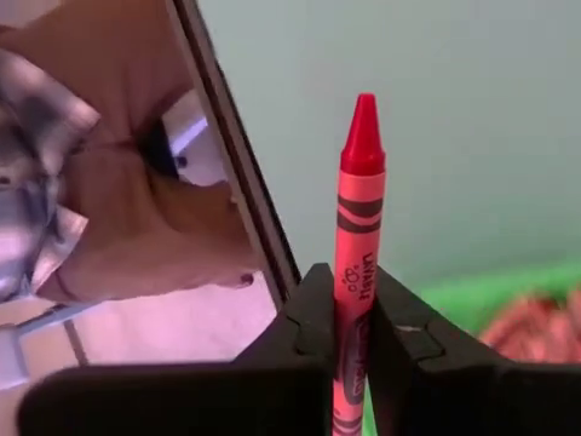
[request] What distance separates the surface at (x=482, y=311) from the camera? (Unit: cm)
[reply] 16.6 cm, roughly.
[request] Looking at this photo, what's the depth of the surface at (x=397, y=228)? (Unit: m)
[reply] Roughly 0.190 m.
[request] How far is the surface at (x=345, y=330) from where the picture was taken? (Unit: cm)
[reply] 8.1 cm or so.
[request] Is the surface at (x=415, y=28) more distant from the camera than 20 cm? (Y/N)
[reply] N
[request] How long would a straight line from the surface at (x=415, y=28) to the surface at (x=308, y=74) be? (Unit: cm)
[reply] It comes to 5.6 cm.
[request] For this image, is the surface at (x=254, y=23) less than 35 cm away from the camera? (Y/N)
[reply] Y
